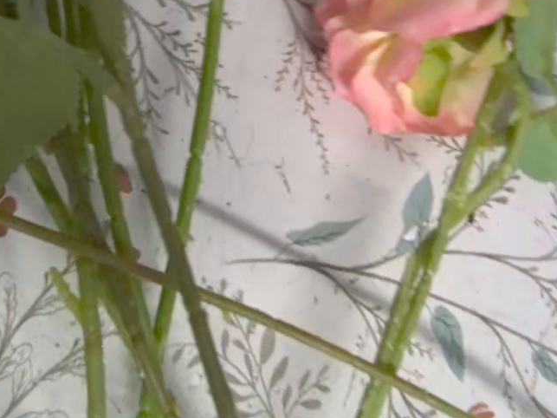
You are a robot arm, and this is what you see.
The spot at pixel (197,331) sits 6.8 inches from the camera.
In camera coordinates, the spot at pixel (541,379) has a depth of 9.3 inches.
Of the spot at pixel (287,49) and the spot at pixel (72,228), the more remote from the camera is the spot at pixel (287,49).
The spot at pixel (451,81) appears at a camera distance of 7.2 inches.
